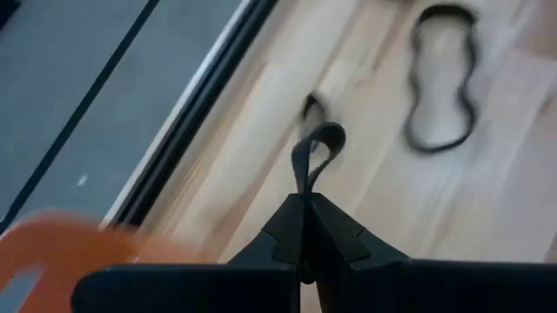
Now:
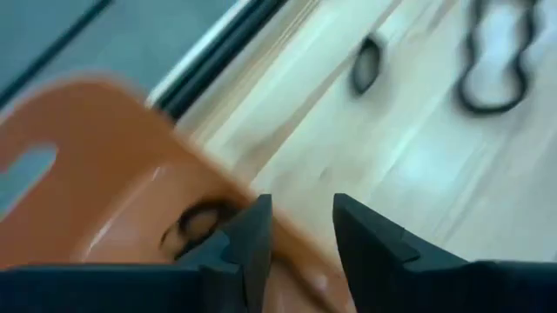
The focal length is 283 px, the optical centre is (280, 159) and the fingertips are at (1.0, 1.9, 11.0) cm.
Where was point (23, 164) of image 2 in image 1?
[13, 289]
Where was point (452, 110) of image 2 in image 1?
[404, 154]
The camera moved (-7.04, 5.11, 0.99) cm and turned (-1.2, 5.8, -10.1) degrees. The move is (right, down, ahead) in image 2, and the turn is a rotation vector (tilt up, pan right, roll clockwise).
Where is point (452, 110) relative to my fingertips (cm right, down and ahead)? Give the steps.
In image 1: (404, 154)
Lens distortion: small
Corrected for the turn = (404, 154) rotated by (1.2, -5.8, 10.1) degrees = (371, 167)
Shift in x = 371 - 452 = -81 px
Pixels from centre = 371 - 280 = 91 px
Depth = (focal length * move right - pixels from centre * move ahead) / shift = (283 * (-7.04) - 91 * 0.99) / (-81) = (-1992.32 - 90.09) / (-81) = -2082.41 / (-81) = 25.7 cm
Right of the camera ≈ 15.9 cm
Down from the camera ≈ -4.4 cm
From the fingertips = (right, down, depth) - fingertips = (15.9, -4.4, 25.7) - (1.0, 1.9, 11.0) = (14.9, -6.3, 14.7) cm
Is that point where the fingertips would close? no
